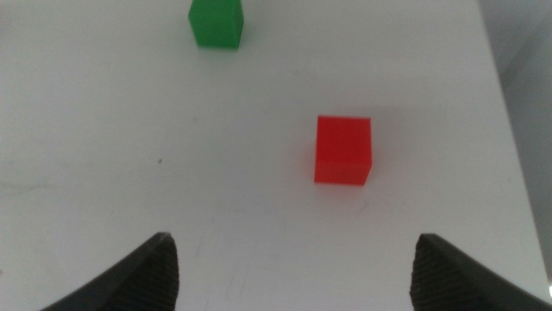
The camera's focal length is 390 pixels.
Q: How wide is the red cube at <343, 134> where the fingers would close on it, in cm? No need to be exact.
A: Approx. 5 cm.
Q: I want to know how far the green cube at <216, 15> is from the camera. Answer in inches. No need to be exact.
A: Approx. 17 in.
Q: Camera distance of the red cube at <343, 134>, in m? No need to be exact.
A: Approx. 0.36 m.
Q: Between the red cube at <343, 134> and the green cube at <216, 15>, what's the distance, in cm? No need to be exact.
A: Approx. 21 cm.
